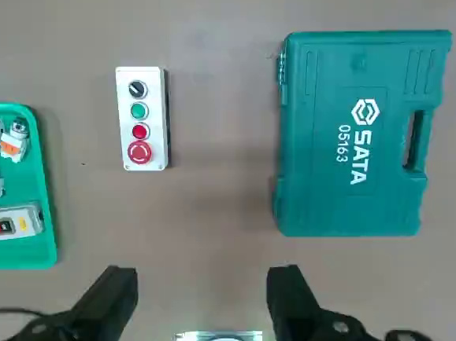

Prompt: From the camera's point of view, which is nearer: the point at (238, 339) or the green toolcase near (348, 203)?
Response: the green toolcase near (348, 203)

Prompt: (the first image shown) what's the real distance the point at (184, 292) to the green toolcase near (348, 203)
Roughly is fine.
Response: roughly 394 millimeters

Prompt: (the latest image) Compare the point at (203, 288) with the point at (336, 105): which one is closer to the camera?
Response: the point at (336, 105)

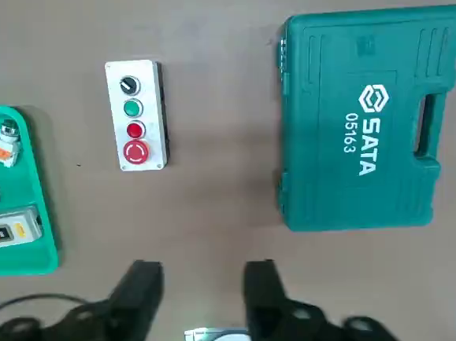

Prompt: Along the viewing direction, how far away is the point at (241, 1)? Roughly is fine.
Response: roughly 485 millimeters

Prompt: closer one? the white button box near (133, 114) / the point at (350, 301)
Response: the white button box near (133, 114)

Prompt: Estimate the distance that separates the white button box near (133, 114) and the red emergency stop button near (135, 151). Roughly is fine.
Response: roughly 57 millimeters

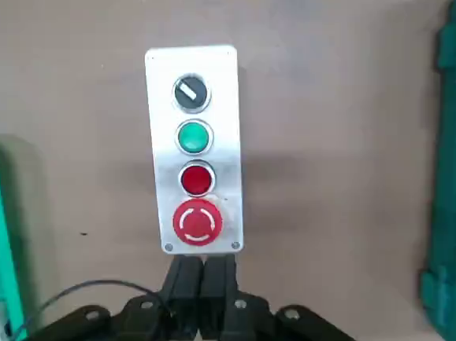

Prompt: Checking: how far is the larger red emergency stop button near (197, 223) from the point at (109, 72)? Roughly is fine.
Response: roughly 178 millimeters

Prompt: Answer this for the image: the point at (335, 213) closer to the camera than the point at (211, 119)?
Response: no

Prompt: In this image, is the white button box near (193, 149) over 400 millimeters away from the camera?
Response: no

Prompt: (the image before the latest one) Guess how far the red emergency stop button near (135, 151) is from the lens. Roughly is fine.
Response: roughly 472 millimeters

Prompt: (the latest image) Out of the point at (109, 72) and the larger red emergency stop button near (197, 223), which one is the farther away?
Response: the point at (109, 72)

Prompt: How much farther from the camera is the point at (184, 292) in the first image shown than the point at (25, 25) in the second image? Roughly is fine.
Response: 171 millimeters

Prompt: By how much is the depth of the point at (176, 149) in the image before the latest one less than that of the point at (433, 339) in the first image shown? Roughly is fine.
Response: 137 millimeters

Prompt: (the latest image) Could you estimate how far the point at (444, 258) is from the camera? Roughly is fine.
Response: roughly 303 millimeters

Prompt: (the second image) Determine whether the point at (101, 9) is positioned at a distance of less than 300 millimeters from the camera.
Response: no

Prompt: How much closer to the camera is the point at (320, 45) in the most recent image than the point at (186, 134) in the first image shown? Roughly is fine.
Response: 278 millimeters

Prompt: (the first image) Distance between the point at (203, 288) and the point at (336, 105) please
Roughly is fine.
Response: roughly 461 millimeters

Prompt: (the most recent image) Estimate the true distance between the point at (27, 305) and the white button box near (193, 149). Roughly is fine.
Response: roughly 295 millimeters

